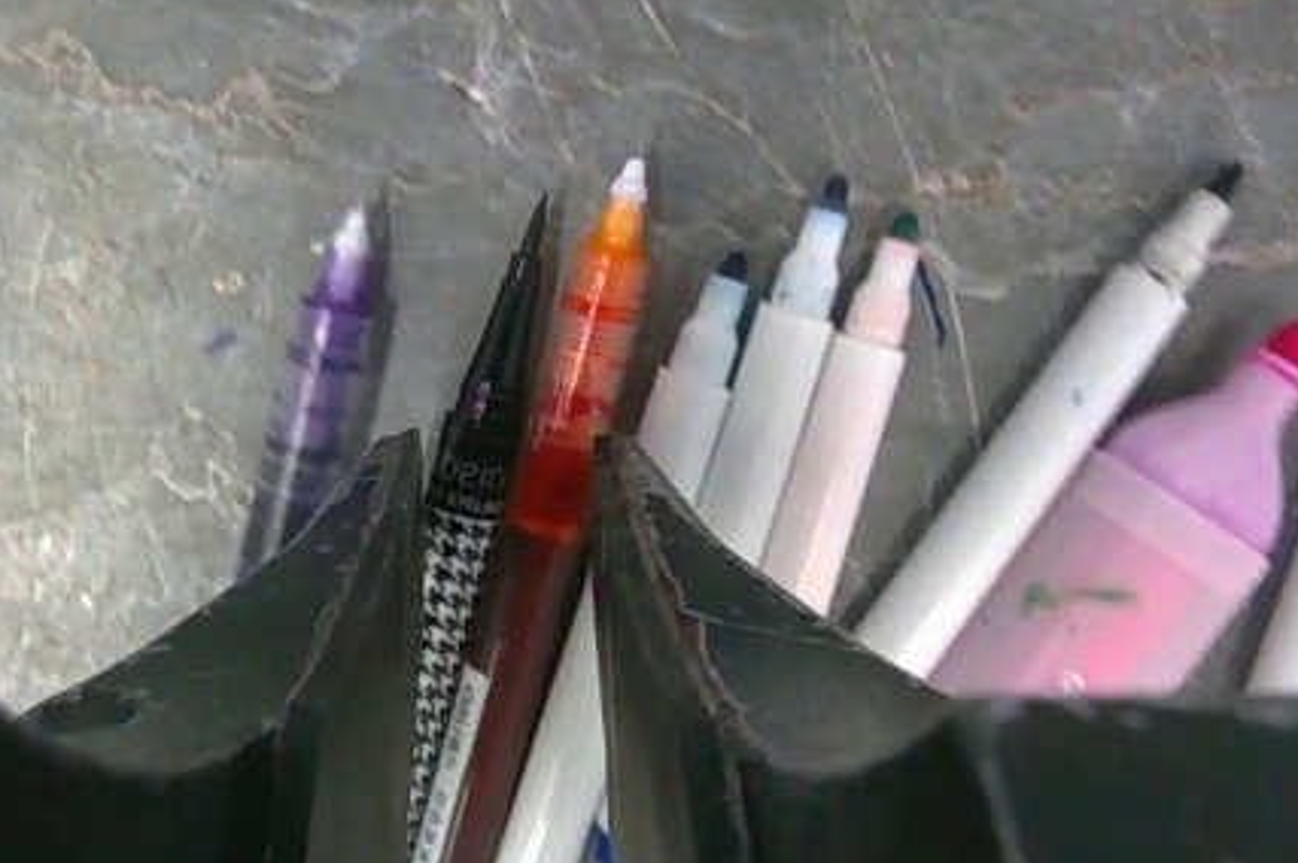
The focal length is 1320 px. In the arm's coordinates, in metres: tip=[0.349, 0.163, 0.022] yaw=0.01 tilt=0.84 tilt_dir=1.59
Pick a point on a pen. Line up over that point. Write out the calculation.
Pen: pixel (478, 429)
Where the gripper would land: (509, 455)
Offset right in the image: about -0.003 m
Offset up in the image: about 0.003 m
Image right, in the arm's axes = (cos(yaw), sin(yaw)) = (cos(0.01), sin(0.01)) = (1.000, 0.010)
Image up, in the arm's axes = (-sin(yaw), cos(yaw)) = (-0.010, 1.000)
Move = offset right * image right + offset up * image up = -0.003 * (1.000, 0.010) + 0.003 * (-0.010, 1.000) = (-0.003, 0.003) m
Target = tip + move = (0.349, 0.163) + (-0.003, 0.003) = (0.346, 0.166) m
Length of the move = sqrt((-0.003)^2 + 0.003^2) = 0.004 m
Lined up already (within 0.02 m)? 0.004 < 0.02, so yes
